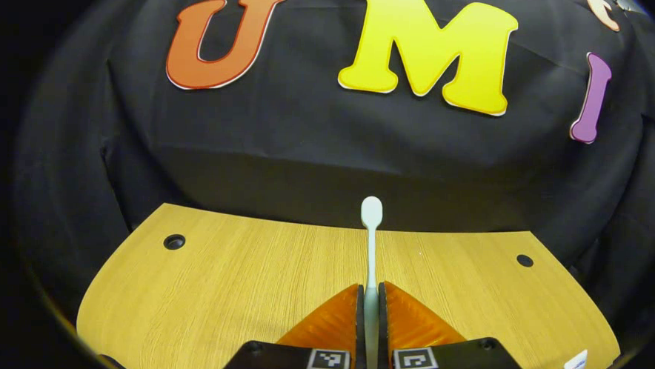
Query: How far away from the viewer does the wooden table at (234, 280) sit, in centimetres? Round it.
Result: It's about 35 centimetres away.
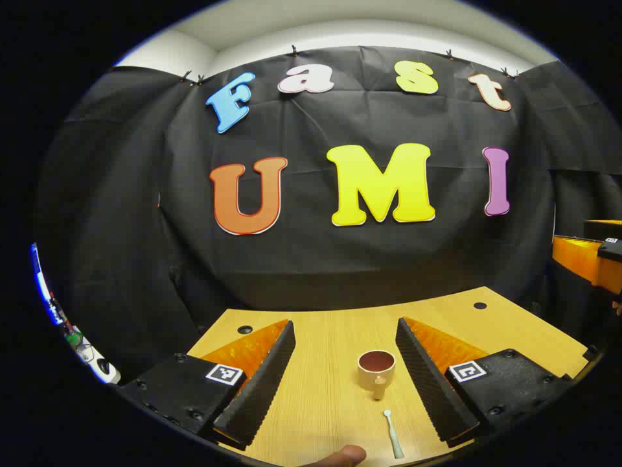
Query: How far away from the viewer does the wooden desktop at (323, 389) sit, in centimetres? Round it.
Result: It's about 31 centimetres away.
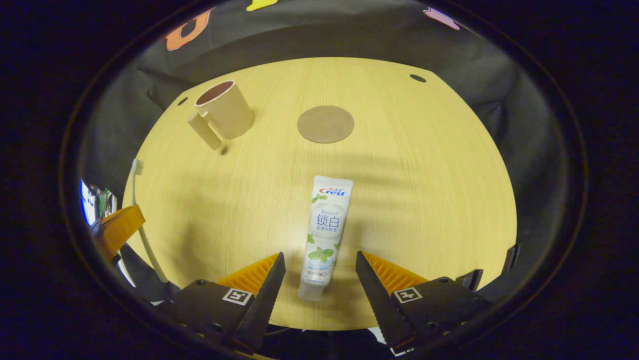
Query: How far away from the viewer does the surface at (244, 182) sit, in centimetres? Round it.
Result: It's about 22 centimetres away.
